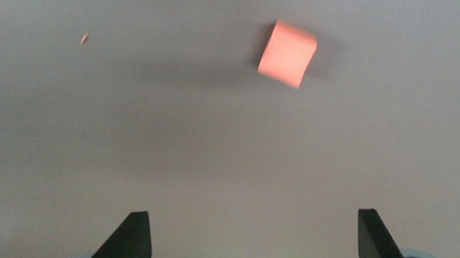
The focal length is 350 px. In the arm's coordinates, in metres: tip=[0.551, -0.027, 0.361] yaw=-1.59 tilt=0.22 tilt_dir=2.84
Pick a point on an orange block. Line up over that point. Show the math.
Orange block: at (287, 54)
Going straight down, the gripper lands at: (282, 54)
Offset right in the picture: about 0.008 m
Offset up in the picture: about 0.000 m
Picture right, in the arm's axes = (cos(yaw), sin(yaw)) = (cos(-1.59), sin(-1.59)) = (-0.019, -1.000)
Picture up, in the arm's axes = (-sin(yaw), cos(yaw)) = (1.000, -0.019)
Move = offset right * picture right + offset up * picture up = 0.008 * (-0.019, -1.000) + 0.000 * (1.000, -0.019) = (0.000, -0.008) m
Target = tip + move = (0.551, -0.027) + (0.000, -0.008) = (0.551, -0.035) m
Distance to move = sqrt(0.000^2 + (-0.008)^2) = 0.008 m
Lined up before the move (within 0.02 m)? 0.008 < 0.02, so yes
